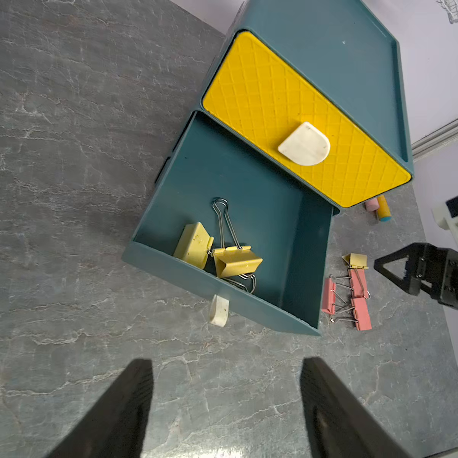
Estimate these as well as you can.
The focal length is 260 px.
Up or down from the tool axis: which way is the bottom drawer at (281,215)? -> It's down in the gripper's frame.
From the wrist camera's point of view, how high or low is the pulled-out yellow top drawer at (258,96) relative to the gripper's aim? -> Estimate: 8.2 cm up.
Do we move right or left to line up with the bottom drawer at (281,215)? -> I'm going with right.
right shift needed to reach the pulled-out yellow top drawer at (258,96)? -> yes
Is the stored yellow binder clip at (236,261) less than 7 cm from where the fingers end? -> no
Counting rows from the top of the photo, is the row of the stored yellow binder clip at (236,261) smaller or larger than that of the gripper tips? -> The row number is smaller for the stored yellow binder clip at (236,261).
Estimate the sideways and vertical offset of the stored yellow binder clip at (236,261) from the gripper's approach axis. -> Go 1.4 cm right and 6.2 cm down.
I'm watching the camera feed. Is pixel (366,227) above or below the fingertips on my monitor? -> In the frame, pixel (366,227) is above the fingertips.
